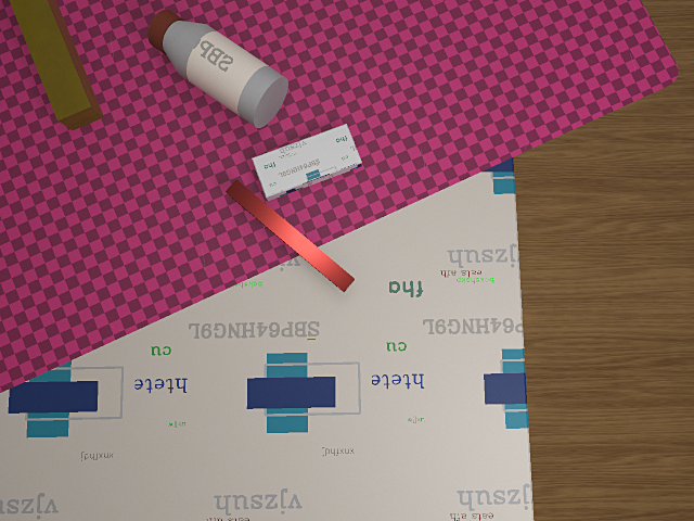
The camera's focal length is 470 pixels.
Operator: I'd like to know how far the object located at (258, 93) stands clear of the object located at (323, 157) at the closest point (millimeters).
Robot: about 20 millimeters
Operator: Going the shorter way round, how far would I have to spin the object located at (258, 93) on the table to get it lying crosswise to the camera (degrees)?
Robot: about 35 deg
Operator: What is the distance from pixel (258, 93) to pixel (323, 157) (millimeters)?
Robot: about 66 millimeters
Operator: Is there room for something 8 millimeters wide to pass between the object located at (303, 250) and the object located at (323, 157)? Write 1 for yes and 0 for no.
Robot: 0
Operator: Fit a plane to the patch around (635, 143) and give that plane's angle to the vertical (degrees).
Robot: about 90 deg
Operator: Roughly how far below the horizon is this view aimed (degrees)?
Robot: about 84 deg
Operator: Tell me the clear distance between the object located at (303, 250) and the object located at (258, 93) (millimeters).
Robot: about 43 millimeters
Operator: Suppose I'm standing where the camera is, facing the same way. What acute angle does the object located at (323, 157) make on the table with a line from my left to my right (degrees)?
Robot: about 21 deg
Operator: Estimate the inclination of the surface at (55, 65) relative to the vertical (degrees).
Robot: about 90 deg
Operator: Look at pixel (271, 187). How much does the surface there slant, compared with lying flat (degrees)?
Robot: about 1 deg
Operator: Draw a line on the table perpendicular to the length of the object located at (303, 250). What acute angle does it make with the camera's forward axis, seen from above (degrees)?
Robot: about 40 deg
